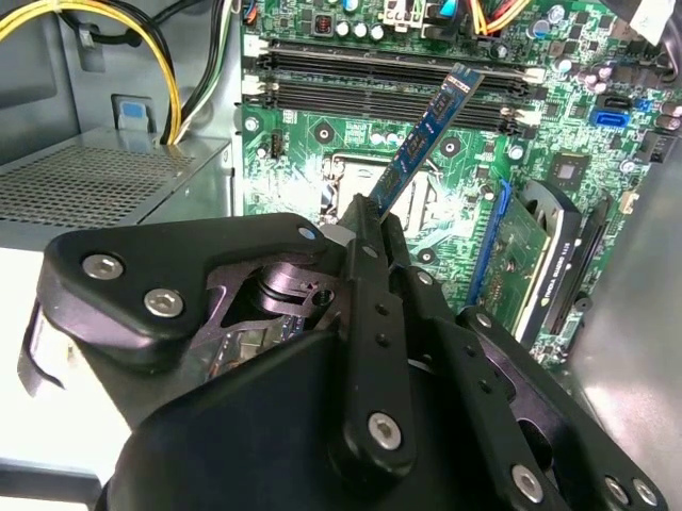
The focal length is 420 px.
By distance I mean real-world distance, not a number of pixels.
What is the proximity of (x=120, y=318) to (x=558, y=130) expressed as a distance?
0.819ft

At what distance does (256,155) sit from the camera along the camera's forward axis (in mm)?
260

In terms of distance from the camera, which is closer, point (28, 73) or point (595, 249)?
point (28, 73)

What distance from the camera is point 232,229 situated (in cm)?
10.3

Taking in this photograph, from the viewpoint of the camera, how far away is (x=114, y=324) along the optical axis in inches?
2.67

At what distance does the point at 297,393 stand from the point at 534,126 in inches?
8.20

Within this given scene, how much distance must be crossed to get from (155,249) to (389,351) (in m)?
0.052

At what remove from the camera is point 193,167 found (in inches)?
8.62

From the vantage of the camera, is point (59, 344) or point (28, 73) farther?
point (28, 73)

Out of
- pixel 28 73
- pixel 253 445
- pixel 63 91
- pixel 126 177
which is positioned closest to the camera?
pixel 253 445

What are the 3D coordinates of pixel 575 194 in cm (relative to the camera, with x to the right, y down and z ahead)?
(14.5, -3.6, 25.8)

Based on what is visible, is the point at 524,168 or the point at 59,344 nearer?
the point at 59,344

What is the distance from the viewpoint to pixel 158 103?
10.20 inches

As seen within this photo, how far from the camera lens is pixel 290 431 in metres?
0.067

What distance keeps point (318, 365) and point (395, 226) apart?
0.308 ft

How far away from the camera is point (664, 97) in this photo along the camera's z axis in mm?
224

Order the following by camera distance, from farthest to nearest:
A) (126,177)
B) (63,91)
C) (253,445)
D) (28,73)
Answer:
1. (63,91)
2. (28,73)
3. (126,177)
4. (253,445)

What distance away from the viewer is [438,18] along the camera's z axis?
0.652 ft

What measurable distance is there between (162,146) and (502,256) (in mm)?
210

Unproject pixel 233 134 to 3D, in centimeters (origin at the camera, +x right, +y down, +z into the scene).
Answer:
(-6.7, -7.4, 26.5)

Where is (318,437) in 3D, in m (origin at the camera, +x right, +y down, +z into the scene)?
(-0.004, 0.030, 0.068)

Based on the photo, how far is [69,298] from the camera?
0.225ft

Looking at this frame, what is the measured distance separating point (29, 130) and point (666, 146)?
1.157 feet
